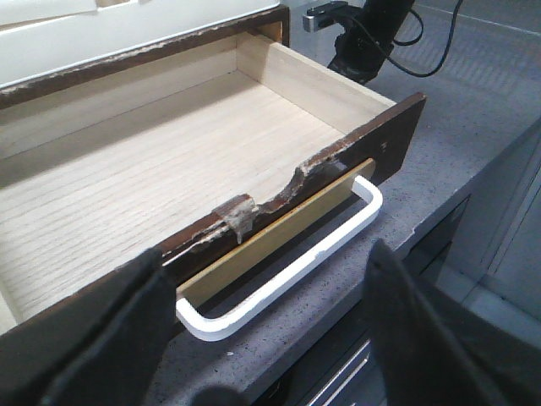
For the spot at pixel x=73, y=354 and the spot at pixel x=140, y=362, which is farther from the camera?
the spot at pixel x=140, y=362
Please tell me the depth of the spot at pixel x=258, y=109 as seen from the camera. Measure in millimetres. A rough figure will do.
approx. 425 millimeters
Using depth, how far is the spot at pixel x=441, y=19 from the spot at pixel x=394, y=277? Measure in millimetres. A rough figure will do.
approx. 987 millimeters
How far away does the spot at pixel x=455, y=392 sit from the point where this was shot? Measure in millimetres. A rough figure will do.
approx. 71 millimeters
